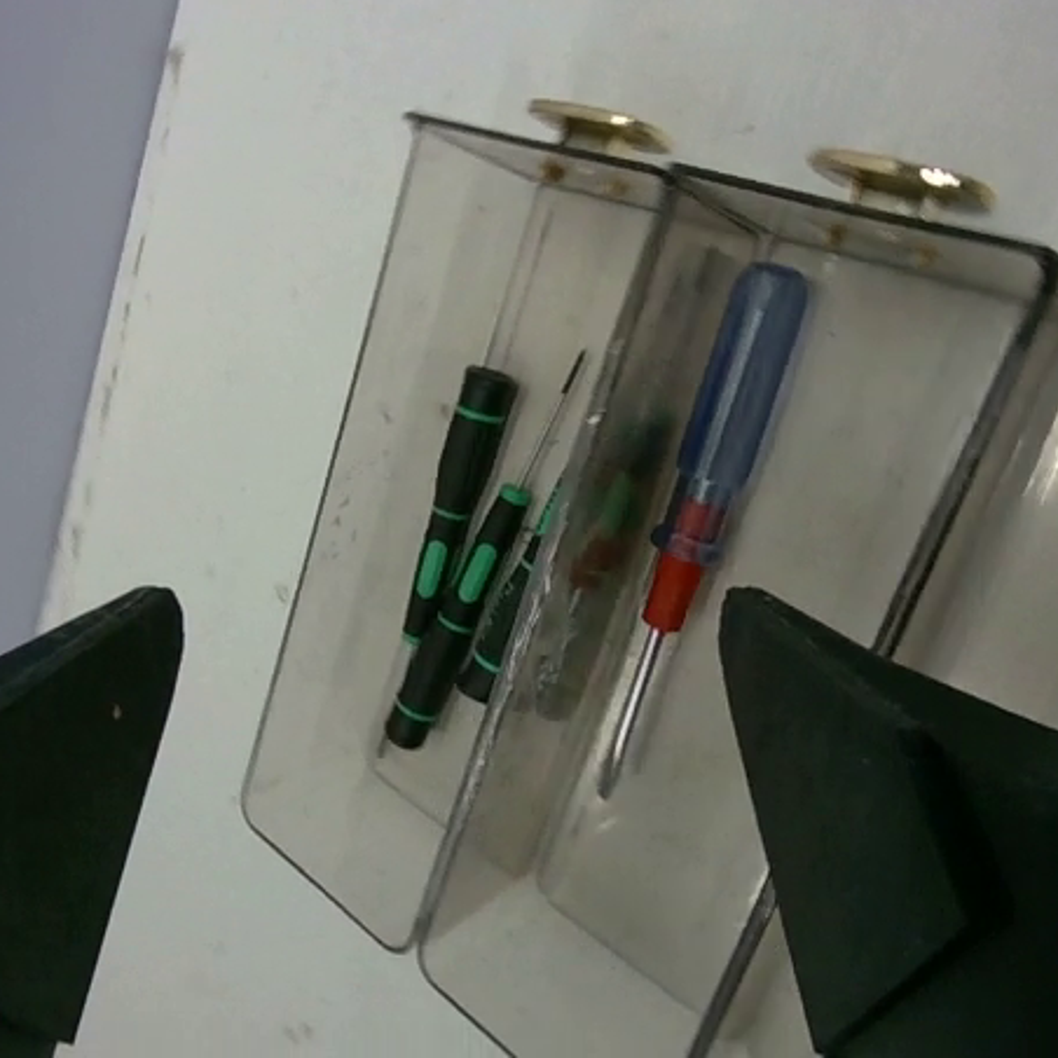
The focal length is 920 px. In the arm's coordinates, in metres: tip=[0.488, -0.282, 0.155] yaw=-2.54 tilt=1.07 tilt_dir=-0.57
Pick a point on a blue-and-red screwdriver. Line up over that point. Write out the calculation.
Blue-and-red screwdriver: pixel (712, 478)
Going straight down, the gripper lands at: (738, 585)
Offset right in the image ≈ 0.000 m
Offset up in the image ≈ 0.029 m
Image right, in the arm's axes = (cos(yaw), sin(yaw)) = (cos(-2.54), sin(-2.54)) = (-0.824, -0.566)
Image up, in the arm's axes = (-sin(yaw), cos(yaw)) = (0.566, -0.824)
Move = offset right × image right + offset up × image up = 0.000 × (-0.824, -0.566) + 0.029 × (0.566, -0.824) = (0.016, -0.024) m
New position = tip + move = (0.488, -0.282) + (0.016, -0.024) = (0.504, -0.306) m
Distance to move = √(0.016² + (-0.024)²) = 0.029 m
Lined up to begin with (within 0.02 m)? 0.029 ≥ 0.02, so no
